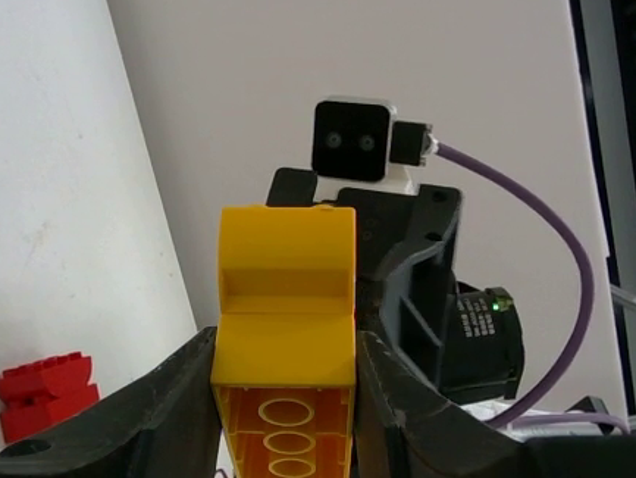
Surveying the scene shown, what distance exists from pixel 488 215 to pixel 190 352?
67.0 centimetres

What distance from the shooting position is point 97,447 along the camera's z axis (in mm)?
72

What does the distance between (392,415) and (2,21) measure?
18.75 inches

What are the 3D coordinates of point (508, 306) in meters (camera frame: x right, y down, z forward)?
(0.109, 0.039, 0.324)

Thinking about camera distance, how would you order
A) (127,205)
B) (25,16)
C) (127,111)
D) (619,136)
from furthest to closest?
(619,136) > (127,111) > (127,205) > (25,16)

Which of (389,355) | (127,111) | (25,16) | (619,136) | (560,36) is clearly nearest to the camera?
(389,355)

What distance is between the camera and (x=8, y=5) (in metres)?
0.459

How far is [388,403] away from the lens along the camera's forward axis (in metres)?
0.092

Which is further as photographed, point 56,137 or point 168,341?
point 168,341

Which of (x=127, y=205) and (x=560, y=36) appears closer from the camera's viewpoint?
(x=127, y=205)

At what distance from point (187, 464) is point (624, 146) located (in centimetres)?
418.9

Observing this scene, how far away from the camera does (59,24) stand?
1.780ft

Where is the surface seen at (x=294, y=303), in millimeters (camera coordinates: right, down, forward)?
(-6, 15, 136)

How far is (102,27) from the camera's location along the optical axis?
654mm

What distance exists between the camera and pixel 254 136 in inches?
29.07

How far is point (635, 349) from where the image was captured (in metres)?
3.758

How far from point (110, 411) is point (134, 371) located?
0.468 metres

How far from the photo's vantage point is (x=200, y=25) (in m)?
0.724

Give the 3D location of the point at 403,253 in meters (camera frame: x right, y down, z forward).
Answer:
(0.033, 0.006, 0.222)

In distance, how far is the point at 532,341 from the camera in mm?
763

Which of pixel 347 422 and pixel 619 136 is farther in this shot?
pixel 619 136

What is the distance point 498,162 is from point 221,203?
1.176ft

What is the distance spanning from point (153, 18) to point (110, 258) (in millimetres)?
344
